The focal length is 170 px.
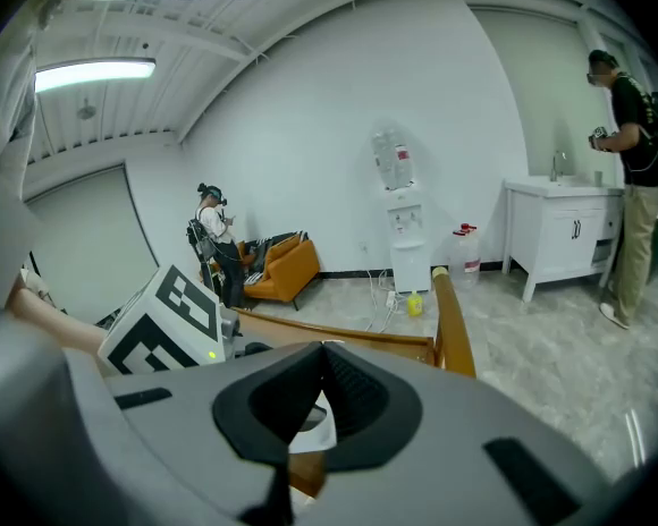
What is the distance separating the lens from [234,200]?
2084mm

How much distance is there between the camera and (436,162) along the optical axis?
3.584 ft

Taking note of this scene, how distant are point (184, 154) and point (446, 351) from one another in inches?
146.06

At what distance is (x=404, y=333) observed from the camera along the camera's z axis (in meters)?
1.043

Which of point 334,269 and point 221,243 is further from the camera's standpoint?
point 334,269

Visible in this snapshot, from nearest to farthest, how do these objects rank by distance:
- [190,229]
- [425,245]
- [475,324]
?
1. [475,324]
2. [425,245]
3. [190,229]

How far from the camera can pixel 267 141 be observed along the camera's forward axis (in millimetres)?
1553

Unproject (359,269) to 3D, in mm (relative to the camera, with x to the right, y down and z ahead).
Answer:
(322, 67, 1817)

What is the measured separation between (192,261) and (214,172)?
1.419m

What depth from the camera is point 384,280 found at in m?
1.666

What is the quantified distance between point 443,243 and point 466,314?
637 mm

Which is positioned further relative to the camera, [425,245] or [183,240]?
[183,240]

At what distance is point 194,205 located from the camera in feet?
7.576

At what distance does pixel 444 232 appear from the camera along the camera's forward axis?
129.7 cm

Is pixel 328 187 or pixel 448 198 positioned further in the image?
pixel 328 187

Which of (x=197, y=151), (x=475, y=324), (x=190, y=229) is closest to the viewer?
(x=475, y=324)

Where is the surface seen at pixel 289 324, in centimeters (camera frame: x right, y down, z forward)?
(-10.5, 16.7, 44.2)

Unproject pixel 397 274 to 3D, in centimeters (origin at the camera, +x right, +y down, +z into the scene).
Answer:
(56.1, 9.8, 135.1)

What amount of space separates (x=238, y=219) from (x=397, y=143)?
83.88 inches

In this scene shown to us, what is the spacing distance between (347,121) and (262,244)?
161.3cm

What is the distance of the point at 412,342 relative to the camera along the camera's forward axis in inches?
11.69

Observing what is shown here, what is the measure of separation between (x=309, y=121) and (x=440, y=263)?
1.784 m

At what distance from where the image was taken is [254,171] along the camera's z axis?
1.778m
